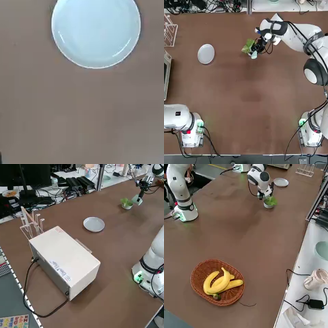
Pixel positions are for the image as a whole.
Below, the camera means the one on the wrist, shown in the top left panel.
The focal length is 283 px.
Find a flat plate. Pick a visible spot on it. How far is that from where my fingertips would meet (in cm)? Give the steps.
Where the fingertips would meet: at (86, 157), depth ≈ 15.6 cm
Flat plate: at (95, 23), depth ≈ 59.2 cm
Forward = object depth - fingertip depth = 59.2 - 15.6 = 43.6 cm
Right of the fingertips ≈ -0.4 cm
Down from the fingertips ≈ -14.1 cm
Total distance = √(forward² + right² + down²) = √(43.6² + (-0.4)² + (-14.1)²) = 45.8 cm
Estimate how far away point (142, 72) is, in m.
0.63
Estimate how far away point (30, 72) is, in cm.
63.1
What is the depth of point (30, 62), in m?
0.62
